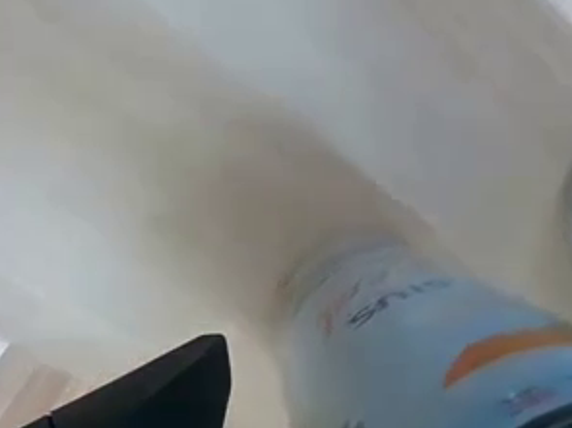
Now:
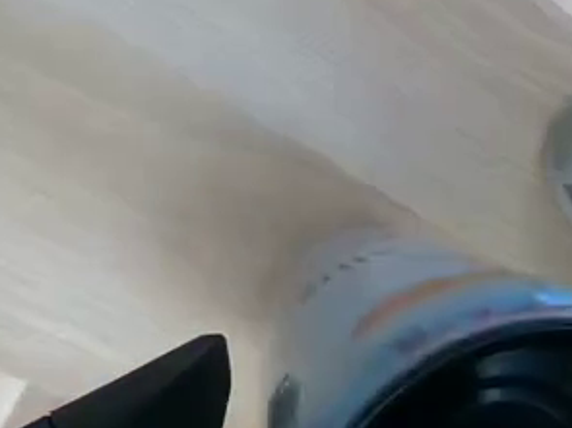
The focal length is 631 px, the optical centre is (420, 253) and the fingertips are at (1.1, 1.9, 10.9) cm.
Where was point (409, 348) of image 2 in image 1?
[513, 411]
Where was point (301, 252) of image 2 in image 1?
[315, 256]
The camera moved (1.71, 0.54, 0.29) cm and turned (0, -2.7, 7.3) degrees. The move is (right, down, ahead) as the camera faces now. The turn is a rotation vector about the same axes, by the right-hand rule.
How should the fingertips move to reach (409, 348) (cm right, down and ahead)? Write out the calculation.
Match in image 1: (513, 411)
Lens distortion: small
With the camera's turn undone = (513, 411) rotated by (0, 2.7, -7.3) degrees = (563, 397)
Disparity in x = 563 − 409 = 154 px
Pixels from centre = 563 − 420 = 143 px
Depth = (focal length × move right − pixels from centre × move ahead) ÷ disparity = (631 × 1.71 − 143 × 0.29) ÷ 154 = (1079.01 − 41.47) ÷ 154 = 1037.54 ÷ 154 = 6.7 cm
Right of the camera = (x − centre x) × depth ÷ focal length = (409 − 420) × 6.7 ÷ 631 = -0.1 cm
Down from the camera = (y − centre y) × depth ÷ focal length = (348 − 253) × 6.7 ÷ 631 = 1.0 cm
Offset = (right, down, depth) − fingertips = (-0.1, 1.0, 6.7) − (1.1, 1.9, 10.9) = (-1.2, -0.9, -4.2) cm
Between the fingers? no
